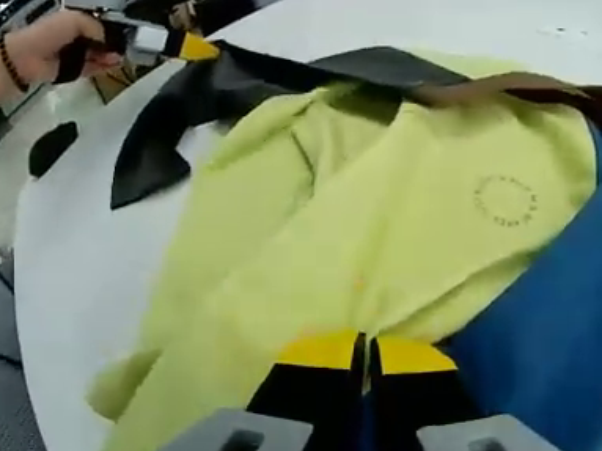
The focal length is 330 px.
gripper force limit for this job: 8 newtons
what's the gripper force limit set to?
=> the gripper force limit is 8 newtons.
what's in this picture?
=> a yellow-green garment and some dark and blue cloth lie on a white table, with yellow-tipped grippers reaching over them.
Measure the point at x=208, y=96 to the yellow-green garment at x=357, y=214, straight line. I need it in centimeters.
=> 20.1
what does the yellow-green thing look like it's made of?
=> soft fabric
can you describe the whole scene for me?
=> a rumpled yellow-green garment with a round dark print is spread over a white table, with black, brown and blue cloth around it. a gripper with yellow tips is at the bottom edge, and a hand at the upper left holds another yellow-tipped gripper near the black cloth. the floor and some clutter show past the table's edge.
